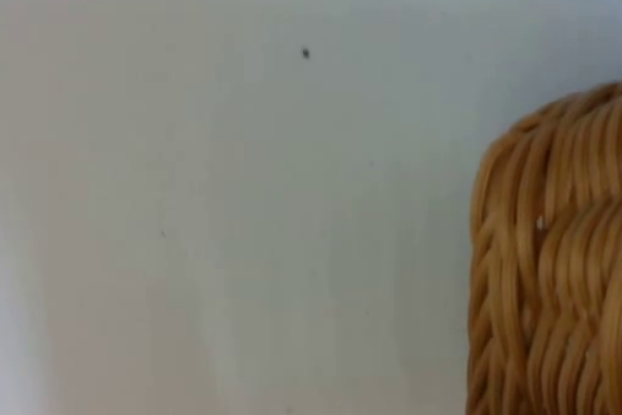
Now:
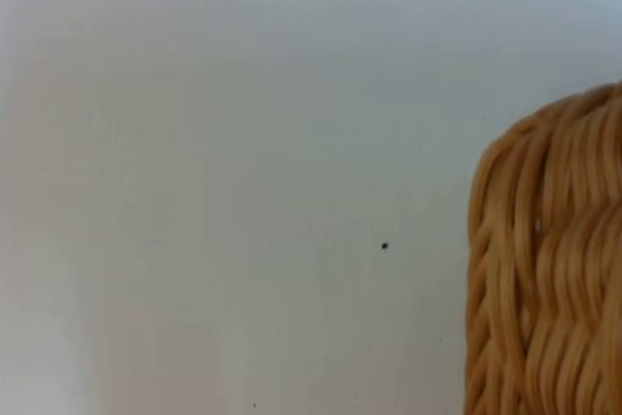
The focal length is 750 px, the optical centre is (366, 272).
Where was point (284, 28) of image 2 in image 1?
out of view
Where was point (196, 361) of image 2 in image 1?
[94, 190]
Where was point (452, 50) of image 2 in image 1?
out of view
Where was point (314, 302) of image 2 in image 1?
[228, 125]
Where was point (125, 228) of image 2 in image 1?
out of view
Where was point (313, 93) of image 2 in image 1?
out of view
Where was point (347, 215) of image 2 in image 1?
[262, 25]
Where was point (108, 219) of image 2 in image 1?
out of view
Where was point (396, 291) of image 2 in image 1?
[321, 115]
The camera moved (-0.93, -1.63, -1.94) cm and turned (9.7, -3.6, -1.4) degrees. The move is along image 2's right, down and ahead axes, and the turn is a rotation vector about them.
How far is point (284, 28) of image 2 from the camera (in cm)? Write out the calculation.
In image 1: out of view, so can't triangulate
Estimated depth: about 26.1 cm
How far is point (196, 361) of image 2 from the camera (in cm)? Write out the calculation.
In image 1: (94, 190)
Lens distortion: small
Without the rotation = (94, 190) rotated by (-9.7, 3.6, 1.4) degrees = (148, 312)
Shift in y = 312 - 361 = -49 px
Pixels from centre = 312 - 272 = 40 px
Depth = (focal length * move down - pixels from centre * move ahead) / shift = (750 * (-1.63) - 40 * (-1.94)) / (-49) = (-1222.5 - (-77.6)) / (-49) = -1144.9 / (-49) = 23.4 cm
